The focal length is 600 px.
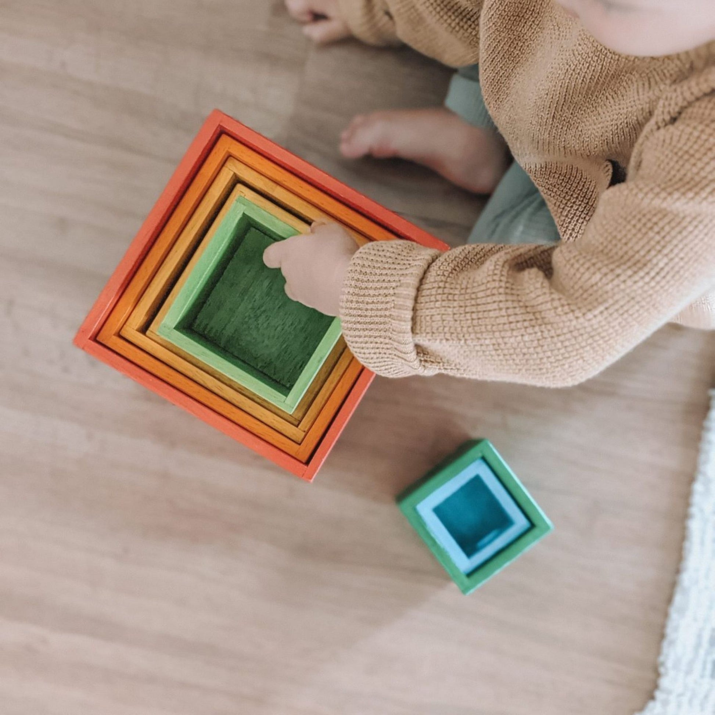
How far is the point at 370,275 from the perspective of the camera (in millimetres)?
425

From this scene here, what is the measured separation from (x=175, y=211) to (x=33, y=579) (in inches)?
18.5

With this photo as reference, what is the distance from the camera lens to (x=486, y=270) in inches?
15.4

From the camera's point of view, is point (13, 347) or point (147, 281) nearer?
point (147, 281)

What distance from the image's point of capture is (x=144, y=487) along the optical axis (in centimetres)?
68

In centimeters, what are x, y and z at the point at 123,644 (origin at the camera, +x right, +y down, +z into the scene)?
(-27, 33, 68)

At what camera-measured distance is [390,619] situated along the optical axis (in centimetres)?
69

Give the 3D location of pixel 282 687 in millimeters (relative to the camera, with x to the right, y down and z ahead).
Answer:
(-86, 379, 684)

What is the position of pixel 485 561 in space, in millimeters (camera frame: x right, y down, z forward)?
(130, 206, 601)

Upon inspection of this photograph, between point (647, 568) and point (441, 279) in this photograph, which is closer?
point (441, 279)

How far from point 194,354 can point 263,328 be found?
0.20ft

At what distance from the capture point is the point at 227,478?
2.23ft

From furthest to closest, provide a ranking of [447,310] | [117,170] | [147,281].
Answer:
[117,170], [147,281], [447,310]

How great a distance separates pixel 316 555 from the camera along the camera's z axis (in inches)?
27.0

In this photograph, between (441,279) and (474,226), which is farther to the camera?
(474,226)

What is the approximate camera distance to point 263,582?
2.24 feet

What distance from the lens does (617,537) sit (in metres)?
0.70

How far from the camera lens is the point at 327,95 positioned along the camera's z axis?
2.26ft

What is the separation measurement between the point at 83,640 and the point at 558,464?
22.8 inches

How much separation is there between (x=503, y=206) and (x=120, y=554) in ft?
1.88

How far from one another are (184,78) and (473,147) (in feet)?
1.10

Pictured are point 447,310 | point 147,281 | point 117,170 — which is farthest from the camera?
point 117,170

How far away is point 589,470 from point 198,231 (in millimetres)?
511
